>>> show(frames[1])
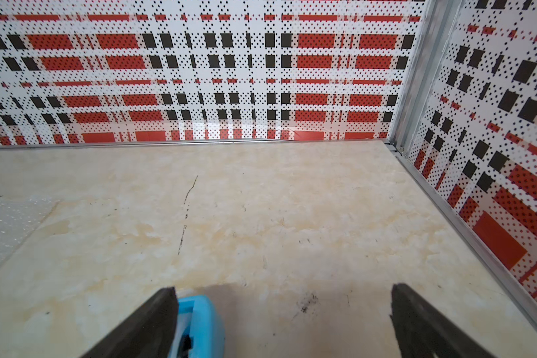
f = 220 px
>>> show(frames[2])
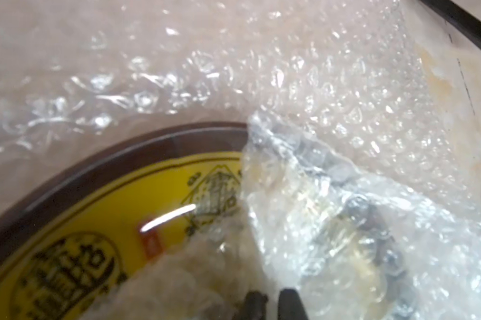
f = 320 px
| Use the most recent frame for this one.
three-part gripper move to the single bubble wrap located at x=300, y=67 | Right 15 millimeters / up 48 millimeters / forward 68 millimeters |
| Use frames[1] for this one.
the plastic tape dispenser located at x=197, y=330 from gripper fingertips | 103 millimeters |
